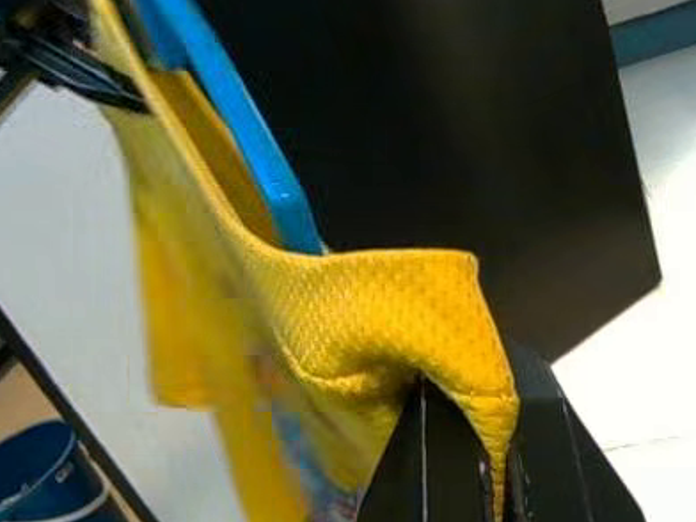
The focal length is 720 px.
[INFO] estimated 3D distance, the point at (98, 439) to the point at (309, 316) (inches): 46.1
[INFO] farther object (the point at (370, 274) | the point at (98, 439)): point at (98, 439)
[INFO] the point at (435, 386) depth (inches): 3.1
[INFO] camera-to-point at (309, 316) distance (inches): 3.4
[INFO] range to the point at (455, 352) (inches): 3.0
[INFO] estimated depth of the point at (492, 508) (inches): 2.7
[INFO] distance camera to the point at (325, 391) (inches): 3.4
